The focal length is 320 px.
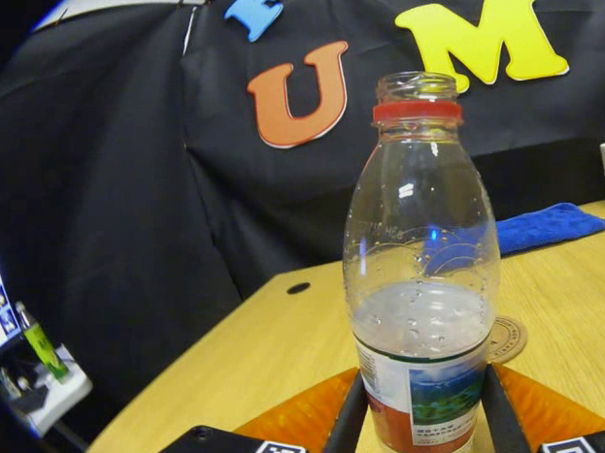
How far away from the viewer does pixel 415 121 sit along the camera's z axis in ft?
0.27

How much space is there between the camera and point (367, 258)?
0.299 feet

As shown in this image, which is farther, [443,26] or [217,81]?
[217,81]

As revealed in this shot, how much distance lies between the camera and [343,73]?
0.66 m

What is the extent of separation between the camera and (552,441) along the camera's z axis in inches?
1.77

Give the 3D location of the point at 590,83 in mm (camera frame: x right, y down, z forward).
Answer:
(546, -376, 372)

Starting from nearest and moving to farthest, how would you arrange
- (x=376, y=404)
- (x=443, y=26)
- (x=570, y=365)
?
(x=376, y=404)
(x=570, y=365)
(x=443, y=26)

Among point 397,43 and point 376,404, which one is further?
point 397,43

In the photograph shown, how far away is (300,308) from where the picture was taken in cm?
51.3

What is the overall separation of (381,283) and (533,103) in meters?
0.63

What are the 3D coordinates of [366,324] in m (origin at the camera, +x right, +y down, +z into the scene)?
(0.019, 0.036, 0.095)

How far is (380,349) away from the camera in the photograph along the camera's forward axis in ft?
0.30

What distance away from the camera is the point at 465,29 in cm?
47.5

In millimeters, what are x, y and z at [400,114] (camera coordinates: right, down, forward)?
(27, -39, 84)

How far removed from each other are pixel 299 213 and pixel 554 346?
65.1cm

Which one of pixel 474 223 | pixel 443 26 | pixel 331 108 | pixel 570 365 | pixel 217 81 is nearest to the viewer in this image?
pixel 474 223

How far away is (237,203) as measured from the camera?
0.86 m

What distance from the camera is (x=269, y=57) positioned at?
0.76m

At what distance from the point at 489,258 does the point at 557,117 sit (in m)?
0.61

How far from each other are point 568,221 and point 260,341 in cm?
55.8

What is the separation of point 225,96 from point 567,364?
98.3 centimetres

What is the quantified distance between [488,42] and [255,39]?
25.50 inches

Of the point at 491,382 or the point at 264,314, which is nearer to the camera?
the point at 491,382
